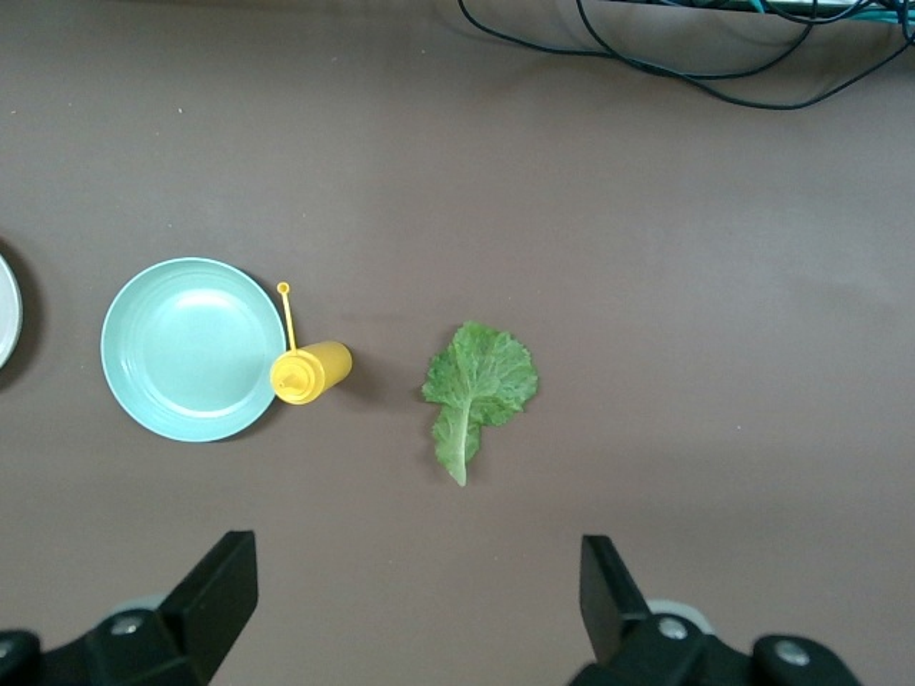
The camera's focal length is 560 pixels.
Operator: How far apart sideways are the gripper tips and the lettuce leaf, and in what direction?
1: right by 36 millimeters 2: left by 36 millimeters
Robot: 1
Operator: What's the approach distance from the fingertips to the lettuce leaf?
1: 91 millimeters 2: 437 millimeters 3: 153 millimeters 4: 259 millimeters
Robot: 2
